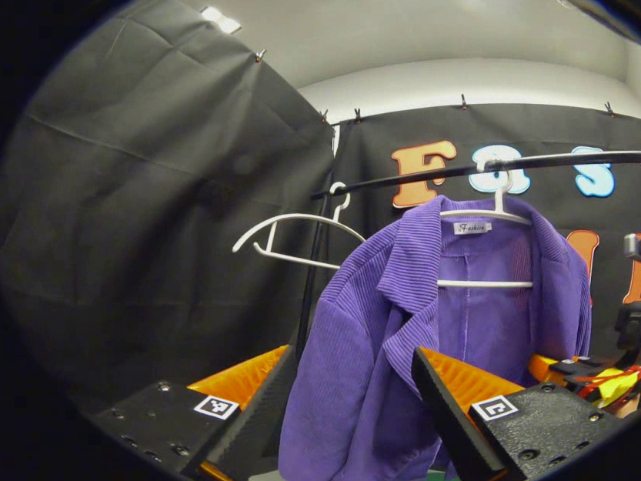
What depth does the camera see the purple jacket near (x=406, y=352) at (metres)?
0.183 m

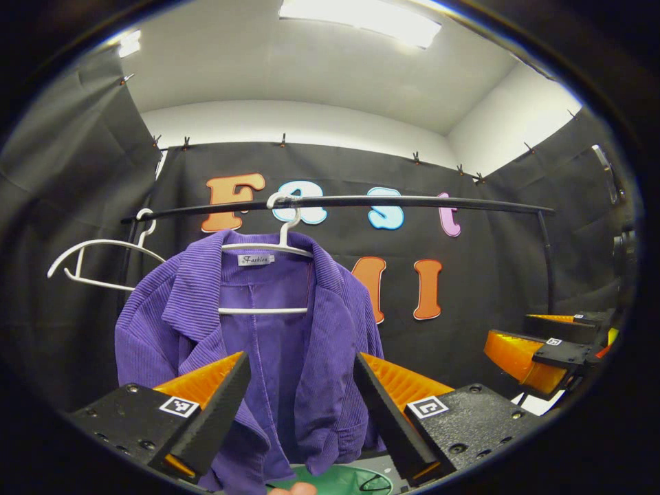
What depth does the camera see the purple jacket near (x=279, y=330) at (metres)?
0.288 m

